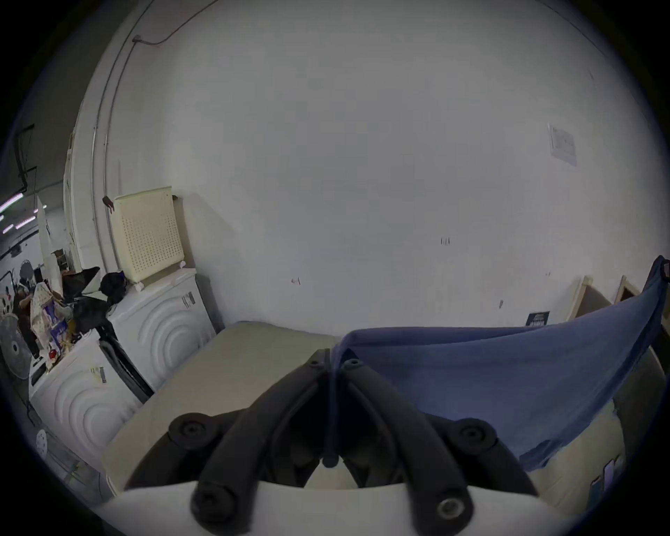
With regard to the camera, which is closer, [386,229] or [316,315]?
[386,229]

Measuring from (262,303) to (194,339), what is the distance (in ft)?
1.531

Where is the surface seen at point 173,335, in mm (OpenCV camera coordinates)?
(-823, 342, 750)

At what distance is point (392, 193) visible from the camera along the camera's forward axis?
2.189 feet

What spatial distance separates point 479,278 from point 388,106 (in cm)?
76.1

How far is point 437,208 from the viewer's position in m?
0.641

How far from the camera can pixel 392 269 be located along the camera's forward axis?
767 millimetres

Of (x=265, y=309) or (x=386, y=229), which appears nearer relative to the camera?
(x=386, y=229)

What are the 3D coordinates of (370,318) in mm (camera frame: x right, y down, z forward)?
(159, 226, 869)

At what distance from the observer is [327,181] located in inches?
27.90

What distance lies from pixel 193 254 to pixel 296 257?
756 mm

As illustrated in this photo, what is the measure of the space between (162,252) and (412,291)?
4.175 ft

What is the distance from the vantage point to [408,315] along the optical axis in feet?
2.673

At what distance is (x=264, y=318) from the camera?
104.6 cm

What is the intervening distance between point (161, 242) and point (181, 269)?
8.10 inches

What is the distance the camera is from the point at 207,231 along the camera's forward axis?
37.57 inches

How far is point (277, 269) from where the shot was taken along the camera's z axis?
907 millimetres

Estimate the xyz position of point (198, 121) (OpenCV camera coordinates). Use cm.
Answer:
(-75.8, -81.8, 71.9)

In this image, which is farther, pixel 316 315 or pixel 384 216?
pixel 316 315

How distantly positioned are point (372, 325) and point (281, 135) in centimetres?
91.8

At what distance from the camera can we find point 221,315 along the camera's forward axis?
1.164m
